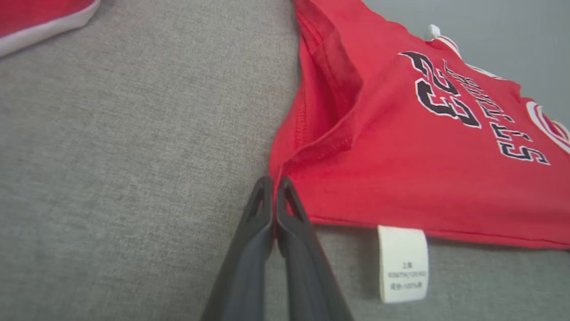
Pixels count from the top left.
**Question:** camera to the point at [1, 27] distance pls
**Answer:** About 0.102 metres.

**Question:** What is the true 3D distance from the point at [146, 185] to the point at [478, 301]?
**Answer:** About 0.180 metres.

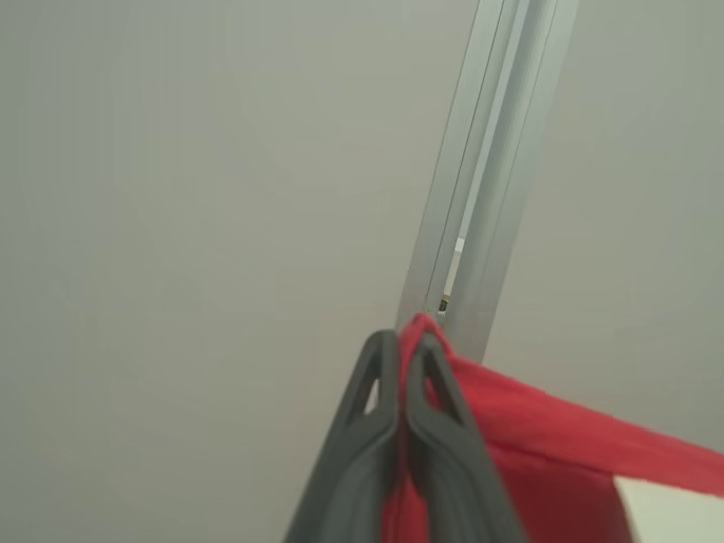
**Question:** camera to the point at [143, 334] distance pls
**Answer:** About 0.333 metres.

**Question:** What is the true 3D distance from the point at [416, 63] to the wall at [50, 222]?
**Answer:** About 0.250 metres.

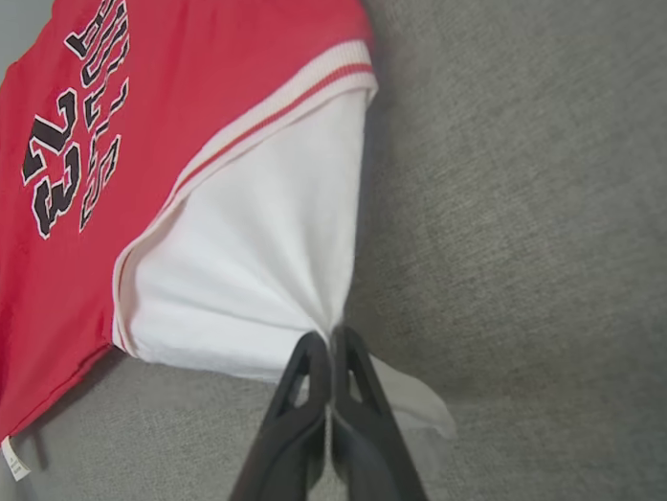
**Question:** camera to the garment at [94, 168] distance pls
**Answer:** About 0.268 metres.

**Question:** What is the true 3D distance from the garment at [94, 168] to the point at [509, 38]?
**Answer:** About 0.234 metres.

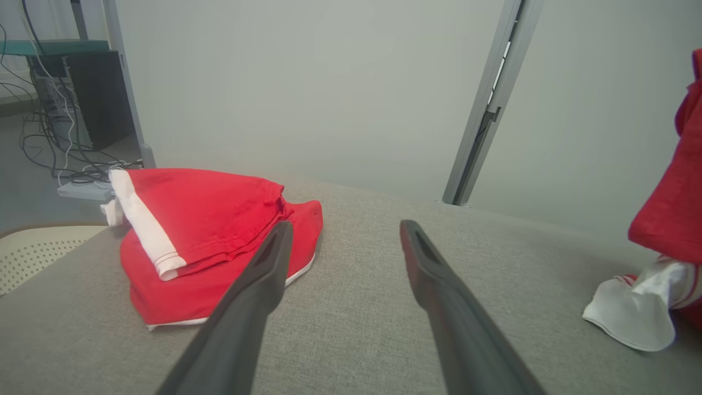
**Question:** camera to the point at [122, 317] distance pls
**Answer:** About 0.209 metres.

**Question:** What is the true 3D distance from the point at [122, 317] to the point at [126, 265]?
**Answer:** About 0.041 metres.

